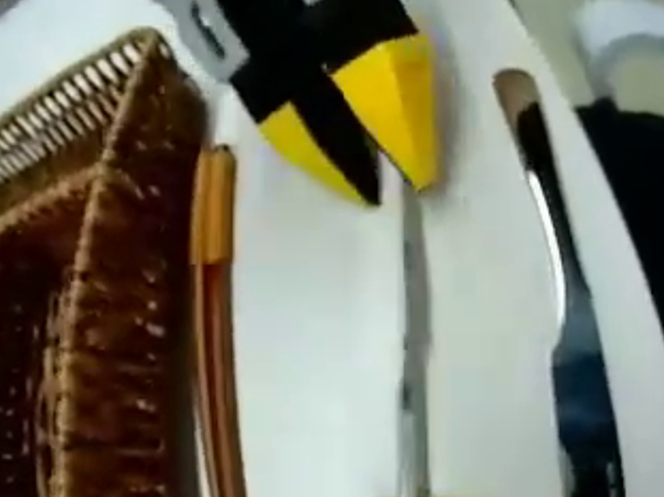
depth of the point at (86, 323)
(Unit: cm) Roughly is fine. 12
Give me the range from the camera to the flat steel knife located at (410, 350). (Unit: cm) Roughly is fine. 13
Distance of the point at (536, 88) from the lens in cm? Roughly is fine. 17
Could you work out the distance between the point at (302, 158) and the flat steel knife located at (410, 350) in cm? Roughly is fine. 7
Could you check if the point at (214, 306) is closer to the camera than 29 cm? yes
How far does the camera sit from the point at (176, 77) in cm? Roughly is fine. 20
